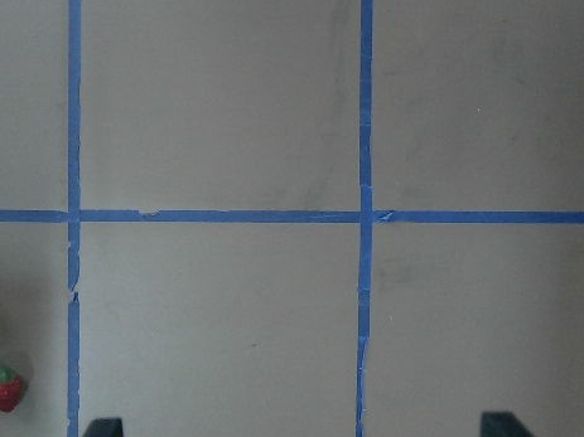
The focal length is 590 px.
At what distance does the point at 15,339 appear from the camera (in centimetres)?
47.6

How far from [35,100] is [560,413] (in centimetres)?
51.4

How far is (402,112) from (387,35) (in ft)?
0.216

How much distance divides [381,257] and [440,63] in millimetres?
170

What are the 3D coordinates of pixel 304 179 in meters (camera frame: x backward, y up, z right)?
(-0.493, 0.033, 0.010)

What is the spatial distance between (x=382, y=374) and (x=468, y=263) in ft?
0.386

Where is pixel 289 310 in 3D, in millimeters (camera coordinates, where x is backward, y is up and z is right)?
(-492, -77, -2)

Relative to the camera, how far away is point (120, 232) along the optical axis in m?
0.483

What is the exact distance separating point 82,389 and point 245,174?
226 millimetres

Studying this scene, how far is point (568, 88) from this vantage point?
50.7cm

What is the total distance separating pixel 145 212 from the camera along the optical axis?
0.484m

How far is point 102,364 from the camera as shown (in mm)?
481

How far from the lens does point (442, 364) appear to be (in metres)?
0.500

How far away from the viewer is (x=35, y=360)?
477 mm

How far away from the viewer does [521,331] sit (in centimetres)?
50.5

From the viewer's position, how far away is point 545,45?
1.658 ft

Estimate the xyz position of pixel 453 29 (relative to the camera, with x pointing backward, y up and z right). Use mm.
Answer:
(-500, 159, 135)

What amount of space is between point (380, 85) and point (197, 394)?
302mm
